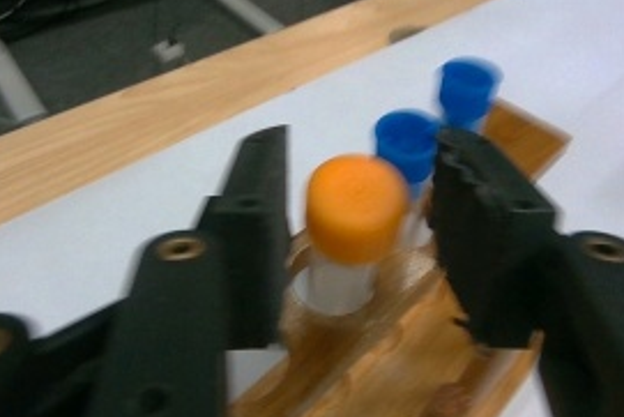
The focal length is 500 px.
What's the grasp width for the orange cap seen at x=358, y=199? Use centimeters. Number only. 1.7
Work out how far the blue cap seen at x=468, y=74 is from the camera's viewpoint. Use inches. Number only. 5.4
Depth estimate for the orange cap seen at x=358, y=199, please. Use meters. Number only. 0.084
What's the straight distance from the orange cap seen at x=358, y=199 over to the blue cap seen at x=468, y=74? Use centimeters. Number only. 7.1
